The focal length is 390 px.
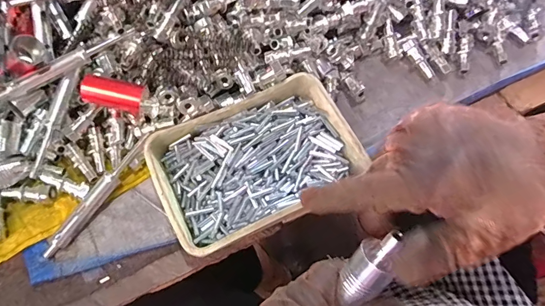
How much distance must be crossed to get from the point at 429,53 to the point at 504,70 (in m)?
0.098

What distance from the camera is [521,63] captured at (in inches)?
19.77

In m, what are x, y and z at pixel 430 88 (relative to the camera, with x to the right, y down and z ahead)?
(0.188, -0.078, 0.482)

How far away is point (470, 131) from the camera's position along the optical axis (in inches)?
9.12

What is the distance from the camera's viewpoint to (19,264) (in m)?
0.374

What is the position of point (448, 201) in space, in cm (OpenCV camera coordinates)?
(9.7, 2.7, 22.2)

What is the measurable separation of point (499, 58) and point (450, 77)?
6.3cm

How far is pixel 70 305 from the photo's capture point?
363 mm

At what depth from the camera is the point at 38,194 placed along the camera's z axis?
1.263ft

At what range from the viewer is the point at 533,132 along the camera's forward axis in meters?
0.239

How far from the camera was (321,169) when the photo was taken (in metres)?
0.410

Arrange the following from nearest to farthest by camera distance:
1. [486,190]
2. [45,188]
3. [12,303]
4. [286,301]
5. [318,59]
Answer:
[486,190] → [286,301] → [12,303] → [45,188] → [318,59]

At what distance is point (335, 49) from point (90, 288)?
36.3 centimetres

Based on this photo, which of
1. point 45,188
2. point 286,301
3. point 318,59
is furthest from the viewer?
point 318,59

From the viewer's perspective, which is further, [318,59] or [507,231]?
[318,59]

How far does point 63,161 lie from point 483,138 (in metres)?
0.403

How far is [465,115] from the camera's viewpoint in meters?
0.243

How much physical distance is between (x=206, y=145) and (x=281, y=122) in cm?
8.3

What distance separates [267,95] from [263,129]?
4.0 cm

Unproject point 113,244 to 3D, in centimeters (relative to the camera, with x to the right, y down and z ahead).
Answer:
(-16.3, 9.4, 38.5)

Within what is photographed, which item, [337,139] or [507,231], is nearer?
[507,231]

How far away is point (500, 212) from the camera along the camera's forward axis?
0.722 ft

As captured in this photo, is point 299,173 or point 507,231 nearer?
point 507,231
